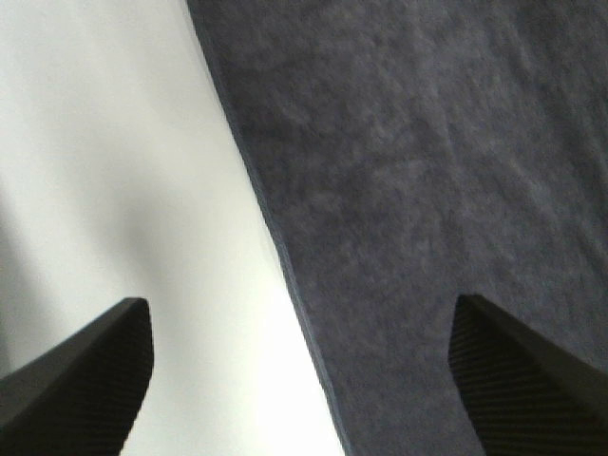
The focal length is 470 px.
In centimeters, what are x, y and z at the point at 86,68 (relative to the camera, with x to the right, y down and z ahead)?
(-11.4, -7.4, 25.1)

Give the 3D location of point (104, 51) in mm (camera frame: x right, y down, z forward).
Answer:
(-105, -83, 253)

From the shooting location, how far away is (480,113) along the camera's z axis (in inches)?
12.16

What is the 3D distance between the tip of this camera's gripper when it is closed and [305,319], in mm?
173

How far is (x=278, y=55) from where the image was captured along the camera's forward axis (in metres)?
0.275

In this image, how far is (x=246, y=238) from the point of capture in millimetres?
278

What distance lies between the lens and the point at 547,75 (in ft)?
1.050

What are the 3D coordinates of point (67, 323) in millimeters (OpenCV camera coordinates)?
(-127, 63, 257)

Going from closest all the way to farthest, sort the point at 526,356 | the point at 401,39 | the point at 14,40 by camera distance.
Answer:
the point at 526,356
the point at 14,40
the point at 401,39

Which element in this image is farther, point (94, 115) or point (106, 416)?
point (94, 115)

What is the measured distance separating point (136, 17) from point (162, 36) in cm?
1.6

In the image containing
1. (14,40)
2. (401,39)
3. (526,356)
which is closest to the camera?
(526,356)

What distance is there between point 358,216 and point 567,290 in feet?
0.547

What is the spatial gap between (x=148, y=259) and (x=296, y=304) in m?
0.091

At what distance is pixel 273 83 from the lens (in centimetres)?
27.5

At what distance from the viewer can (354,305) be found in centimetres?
29.7

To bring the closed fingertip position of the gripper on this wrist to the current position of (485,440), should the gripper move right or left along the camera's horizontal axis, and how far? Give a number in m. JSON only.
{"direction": "right", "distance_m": 0.041}

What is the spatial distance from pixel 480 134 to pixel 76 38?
0.811 feet

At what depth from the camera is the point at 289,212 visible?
0.283 m

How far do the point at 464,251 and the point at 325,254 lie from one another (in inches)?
3.78

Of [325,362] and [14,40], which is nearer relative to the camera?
[14,40]

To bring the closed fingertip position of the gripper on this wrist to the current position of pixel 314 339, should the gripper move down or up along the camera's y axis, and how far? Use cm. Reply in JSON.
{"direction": "down", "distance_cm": 5.1}

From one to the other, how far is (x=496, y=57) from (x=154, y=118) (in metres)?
0.220

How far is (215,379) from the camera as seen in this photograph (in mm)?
278

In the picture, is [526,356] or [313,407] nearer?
[526,356]

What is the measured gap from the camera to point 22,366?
253 mm

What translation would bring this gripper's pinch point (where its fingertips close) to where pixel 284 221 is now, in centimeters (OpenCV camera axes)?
(-1.1, -2.3, 16.2)
